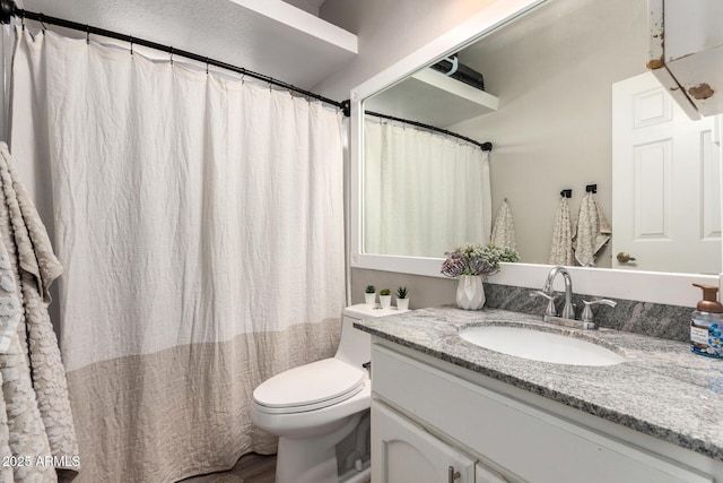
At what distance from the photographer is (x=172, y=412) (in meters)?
1.48

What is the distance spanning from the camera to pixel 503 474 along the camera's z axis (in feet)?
2.23

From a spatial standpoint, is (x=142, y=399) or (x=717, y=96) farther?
(x=142, y=399)

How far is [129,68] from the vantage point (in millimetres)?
1413

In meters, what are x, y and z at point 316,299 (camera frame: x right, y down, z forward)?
(-0.27, 0.34, 1.92)

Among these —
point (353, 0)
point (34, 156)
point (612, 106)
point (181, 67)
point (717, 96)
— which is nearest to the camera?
point (717, 96)

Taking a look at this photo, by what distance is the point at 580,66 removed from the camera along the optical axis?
1056 millimetres

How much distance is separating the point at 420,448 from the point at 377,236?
1187 mm

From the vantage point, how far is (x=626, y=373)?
2.11ft

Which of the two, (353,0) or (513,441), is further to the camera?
(353,0)

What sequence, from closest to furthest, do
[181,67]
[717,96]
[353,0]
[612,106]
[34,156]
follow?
1. [717,96]
2. [612,106]
3. [34,156]
4. [181,67]
5. [353,0]

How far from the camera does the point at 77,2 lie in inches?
56.3

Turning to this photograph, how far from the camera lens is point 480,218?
1340mm

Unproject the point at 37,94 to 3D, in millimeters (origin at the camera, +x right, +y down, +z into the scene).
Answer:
(-1279, -580, 1264)

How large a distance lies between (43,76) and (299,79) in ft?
4.42

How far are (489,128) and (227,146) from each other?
4.10ft

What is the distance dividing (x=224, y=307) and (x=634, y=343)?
62.0 inches

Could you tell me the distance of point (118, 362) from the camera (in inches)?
54.0

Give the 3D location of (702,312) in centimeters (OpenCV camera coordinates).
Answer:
(78, 16, 73)

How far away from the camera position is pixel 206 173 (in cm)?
161

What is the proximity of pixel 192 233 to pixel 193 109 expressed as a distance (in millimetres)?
607

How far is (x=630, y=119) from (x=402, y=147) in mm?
1017
